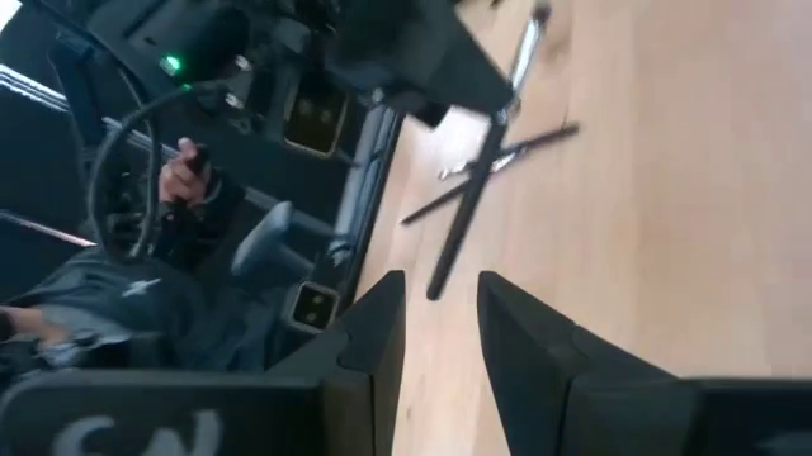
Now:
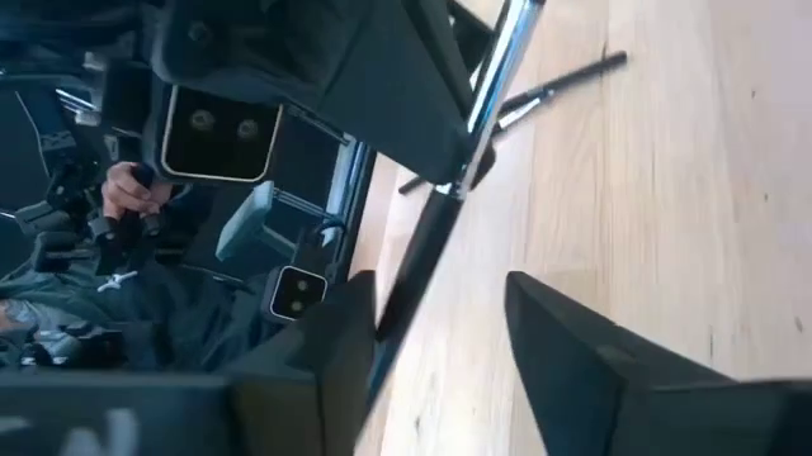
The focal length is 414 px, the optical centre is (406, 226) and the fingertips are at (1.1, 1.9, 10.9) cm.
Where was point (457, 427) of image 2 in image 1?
[440, 422]
